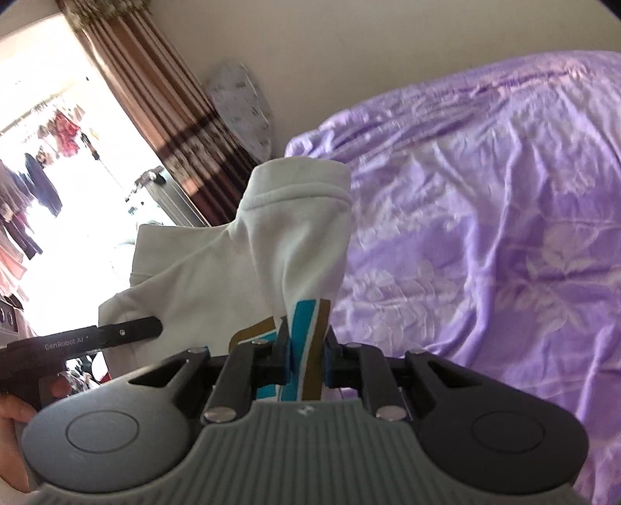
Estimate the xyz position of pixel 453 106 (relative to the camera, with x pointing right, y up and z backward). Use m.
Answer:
(0.387, 0.412, -0.621)

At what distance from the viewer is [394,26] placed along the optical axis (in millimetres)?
1190

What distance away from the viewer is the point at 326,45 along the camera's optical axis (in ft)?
4.56

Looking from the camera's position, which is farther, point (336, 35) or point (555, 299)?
point (336, 35)

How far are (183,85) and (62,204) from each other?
1.54m

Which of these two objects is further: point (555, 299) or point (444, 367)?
point (555, 299)

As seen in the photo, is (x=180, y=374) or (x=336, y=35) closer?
(x=180, y=374)

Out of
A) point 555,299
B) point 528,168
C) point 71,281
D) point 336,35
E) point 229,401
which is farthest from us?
point 71,281

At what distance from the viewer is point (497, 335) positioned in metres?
0.24

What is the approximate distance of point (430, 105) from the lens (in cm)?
68.9

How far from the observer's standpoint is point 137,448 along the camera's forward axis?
4.1cm

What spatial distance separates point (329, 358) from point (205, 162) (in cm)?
163.0

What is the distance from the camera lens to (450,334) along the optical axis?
10.80 inches

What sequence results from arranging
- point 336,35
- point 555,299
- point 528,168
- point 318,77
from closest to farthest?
point 555,299
point 528,168
point 336,35
point 318,77

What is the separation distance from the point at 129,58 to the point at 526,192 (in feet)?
6.14

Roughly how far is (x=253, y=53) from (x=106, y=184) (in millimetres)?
1809

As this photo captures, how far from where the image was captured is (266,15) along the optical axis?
130.5cm

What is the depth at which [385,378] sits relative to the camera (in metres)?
0.07

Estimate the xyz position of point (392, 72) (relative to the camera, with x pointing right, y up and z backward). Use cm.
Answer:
(50.3, 111.9, -140.1)

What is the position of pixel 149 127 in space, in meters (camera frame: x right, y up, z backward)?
(-0.845, 0.718, -1.264)

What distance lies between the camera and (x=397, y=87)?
4.785ft

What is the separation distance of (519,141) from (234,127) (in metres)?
1.72

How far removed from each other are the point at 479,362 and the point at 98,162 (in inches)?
120.53
